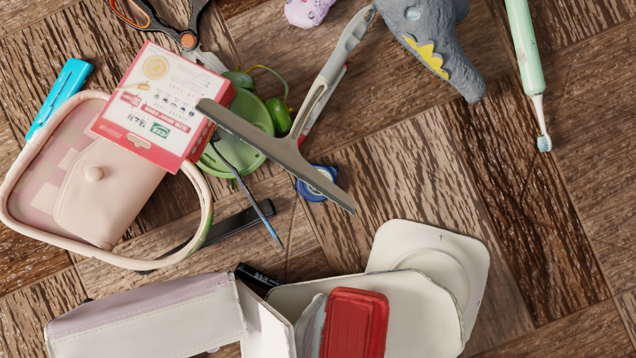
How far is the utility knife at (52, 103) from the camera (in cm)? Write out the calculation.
Edge pixels: (79, 59), (28, 145)
Actual size parallel to the image plane ≈ 13.8 cm
Size in the image = √((79 − 28)² + (145 − 59)²) = 100 px
Focal length ≈ 460 px
Depth = focal length × actual size / size in the image = 460 × 13.8 / 100 = 63.5 cm
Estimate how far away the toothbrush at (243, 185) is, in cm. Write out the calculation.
Edge pixels: (213, 134), (281, 248)
Actual size parallel to the image plane ≈ 16.6 cm
Size in the image = √((281 − 213)² + (248 − 134)²) = 133 px
Depth = focal length × actual size / size in the image = 460 × 16.6 / 133 = 57.4 cm
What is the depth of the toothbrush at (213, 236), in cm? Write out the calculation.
Edge pixels: (135, 272), (273, 204)
Actual size parallel to the image plane ≈ 21.1 cm
Size in the image = √((273 − 135)² + (272 − 204)²) = 154 px
Depth = focal length × actual size / size in the image = 460 × 21.1 / 154 = 63.0 cm
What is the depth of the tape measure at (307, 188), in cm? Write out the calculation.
Edge pixels: (295, 182), (335, 182)
Actual size parallel to the image plane ≈ 5.5 cm
Size in the image = 335 − 295 = 40 px
Depth = focal length × actual size / size in the image = 460 × 5.5 / 40 = 63.2 cm
